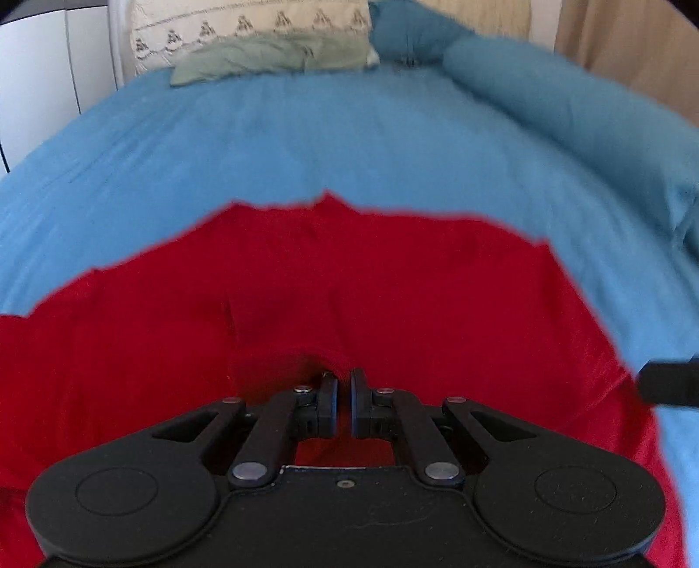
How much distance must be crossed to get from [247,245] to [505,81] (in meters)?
0.691

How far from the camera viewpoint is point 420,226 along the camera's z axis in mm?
257

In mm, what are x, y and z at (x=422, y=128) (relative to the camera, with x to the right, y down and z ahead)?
(113, -279, 452)

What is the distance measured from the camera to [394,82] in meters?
0.689

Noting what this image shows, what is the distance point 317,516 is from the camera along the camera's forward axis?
49 millimetres

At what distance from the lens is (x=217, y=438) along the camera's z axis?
0.073 m

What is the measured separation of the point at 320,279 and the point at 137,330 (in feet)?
0.418

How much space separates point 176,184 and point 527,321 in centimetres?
36.1

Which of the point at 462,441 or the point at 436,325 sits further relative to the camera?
the point at 436,325

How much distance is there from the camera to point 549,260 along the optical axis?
230 millimetres

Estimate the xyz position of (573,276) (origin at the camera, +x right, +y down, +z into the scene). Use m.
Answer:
(0.207, -0.027, 0.251)

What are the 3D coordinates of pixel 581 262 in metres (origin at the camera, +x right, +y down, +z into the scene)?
(0.231, -0.043, 0.264)

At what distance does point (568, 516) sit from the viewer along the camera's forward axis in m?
0.040

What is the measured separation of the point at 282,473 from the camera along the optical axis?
0.200ft

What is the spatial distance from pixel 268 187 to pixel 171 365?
20.7 cm

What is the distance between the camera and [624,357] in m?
0.194

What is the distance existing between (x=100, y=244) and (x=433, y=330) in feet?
0.977

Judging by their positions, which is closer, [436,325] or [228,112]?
[436,325]

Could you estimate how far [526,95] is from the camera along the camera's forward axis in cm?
49.3

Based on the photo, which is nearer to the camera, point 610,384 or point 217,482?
point 217,482

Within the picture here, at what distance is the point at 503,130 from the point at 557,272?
0.410m

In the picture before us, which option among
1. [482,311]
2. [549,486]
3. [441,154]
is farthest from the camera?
[441,154]

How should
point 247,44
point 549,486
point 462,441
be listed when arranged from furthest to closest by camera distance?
point 247,44
point 462,441
point 549,486
